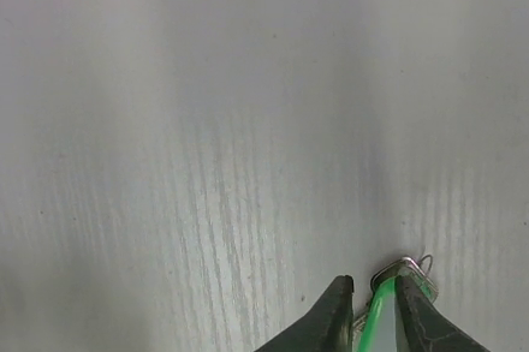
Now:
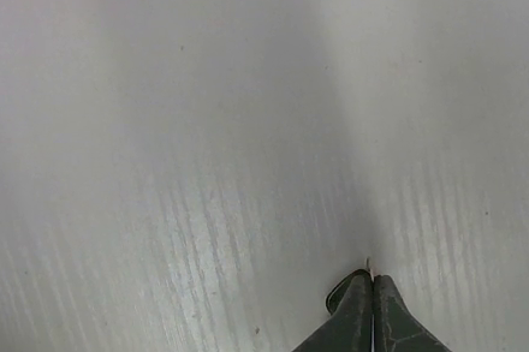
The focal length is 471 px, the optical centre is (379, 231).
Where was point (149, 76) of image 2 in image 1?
[241, 57]
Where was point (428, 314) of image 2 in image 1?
[457, 306]
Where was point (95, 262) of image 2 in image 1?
[169, 217]
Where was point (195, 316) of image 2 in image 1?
[250, 278]
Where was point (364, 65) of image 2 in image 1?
[435, 74]
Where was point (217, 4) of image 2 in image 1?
[311, 0]
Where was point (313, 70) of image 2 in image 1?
[388, 72]
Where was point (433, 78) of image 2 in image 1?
[495, 94]
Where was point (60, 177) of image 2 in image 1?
[150, 137]
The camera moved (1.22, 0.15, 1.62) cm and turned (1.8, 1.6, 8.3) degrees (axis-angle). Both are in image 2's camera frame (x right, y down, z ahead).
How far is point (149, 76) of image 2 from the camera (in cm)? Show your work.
Match in image 1: (241, 57)
Lens distortion: small
With the camera's turn undone = (241, 57) rotated by (-1.8, -1.6, -8.3) degrees = (205, 95)
Parallax in x = 205 - 149 = 56 px
Pixels from centre = 205 - 379 = -174 px
Depth = (focal length * move right - pixels from centre * move ahead) / parallax = (471 * 1.22 - (-174) * 1.62) / 56 = (574.62 - (-281.88)) / 56 = 856.5 / 56 = 15.3 cm
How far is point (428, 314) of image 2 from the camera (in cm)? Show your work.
Match in image 1: (457, 306)
Lens distortion: small
With the camera's turn undone = (457, 306) rotated by (-1.8, -1.6, -8.3) degrees = (455, 310)
Parallax in x = 455 - 428 = 27 px
Pixels from centre = 455 - 379 = 76 px
Depth = (focal length * move right - pixels from centre * move ahead) / parallax = (471 * 1.22 - 76 * 1.62) / 27 = (574.62 - 123.12) / 27 = 451.5 / 27 = 16.7 cm
